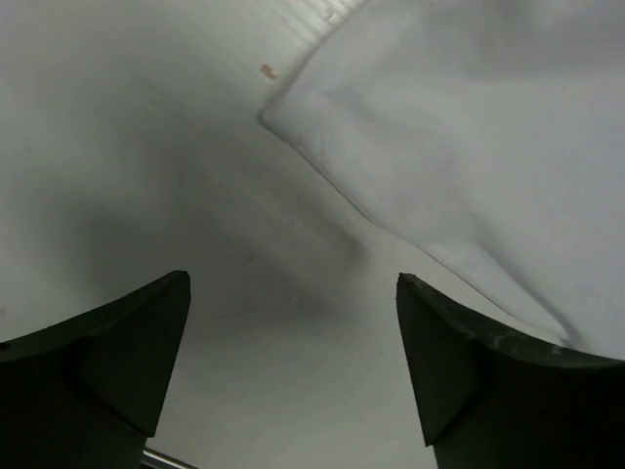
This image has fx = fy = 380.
How far from pixel (50, 273) is pixel (130, 422)?
[A] 10.2 centimetres
[B] 4.7 centimetres
[C] 7.0 centimetres
A
Give me the range from the camera to pixel (130, 422).
[A] 2.6 centimetres
[B] 6.5 centimetres
[C] 10.2 centimetres
[D] 4.1 centimetres
C
How far from the camera would you say pixel (377, 183) is?
[A] 8.1 centimetres
[B] 16.4 centimetres
B
